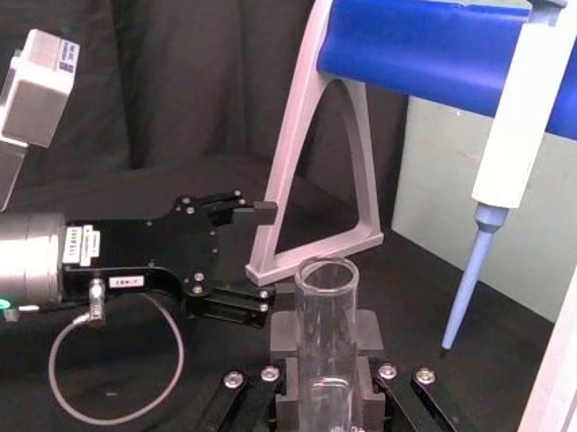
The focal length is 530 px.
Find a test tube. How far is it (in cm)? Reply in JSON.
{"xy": [327, 281], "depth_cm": 14.3}
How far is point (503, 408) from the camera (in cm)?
39.1
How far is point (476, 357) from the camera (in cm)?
43.9
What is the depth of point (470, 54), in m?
0.354
